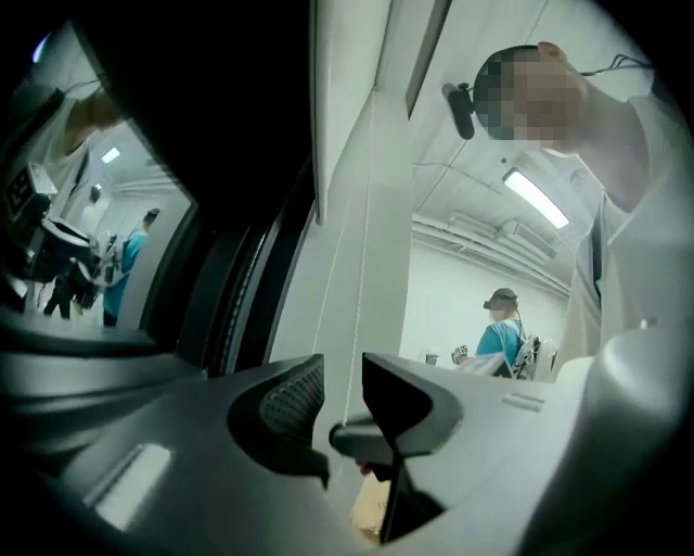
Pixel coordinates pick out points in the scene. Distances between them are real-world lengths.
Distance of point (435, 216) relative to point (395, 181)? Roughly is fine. 2.09 m
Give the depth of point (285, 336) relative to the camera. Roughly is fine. 0.28 m
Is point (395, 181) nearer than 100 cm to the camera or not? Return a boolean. True
